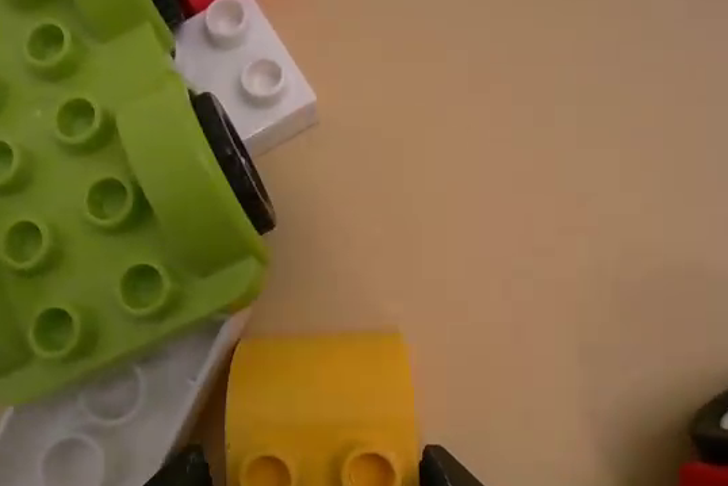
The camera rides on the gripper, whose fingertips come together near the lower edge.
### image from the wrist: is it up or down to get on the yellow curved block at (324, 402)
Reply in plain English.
In the picture, up.

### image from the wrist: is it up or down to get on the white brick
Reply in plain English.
In the picture, up.

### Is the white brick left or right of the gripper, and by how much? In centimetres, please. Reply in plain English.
About 1.3 centimetres to the left, I think.

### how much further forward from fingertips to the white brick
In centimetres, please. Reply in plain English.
Around 4.7 centimetres to go.

